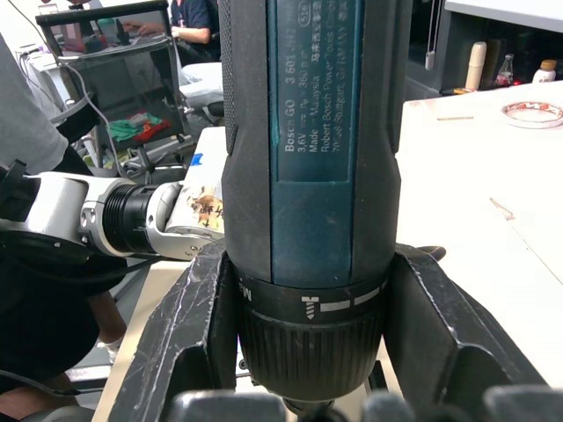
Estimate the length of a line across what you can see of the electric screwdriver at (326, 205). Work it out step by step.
Real size ≈ 3.6 cm
Edges: (224, 205), (398, 205)
Apparent size = 398 − 224 = 174 px
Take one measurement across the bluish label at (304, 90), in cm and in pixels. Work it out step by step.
Real size ≈ 1.3 cm
Edges: (277, 90), (353, 90)
Apparent size = 353 − 277 = 76 px
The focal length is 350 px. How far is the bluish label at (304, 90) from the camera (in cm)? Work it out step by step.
Depth = focal length × real size / apparent size = 350 × 1.3 / 76 = 6.0 cm
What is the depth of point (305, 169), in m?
0.06
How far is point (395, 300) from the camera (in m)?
0.08
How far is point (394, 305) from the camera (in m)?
0.08
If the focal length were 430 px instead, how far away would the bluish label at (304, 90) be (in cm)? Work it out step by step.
Depth = focal length × real size / apparent size = 430 × 1.3 / 76 = 7.4 cm
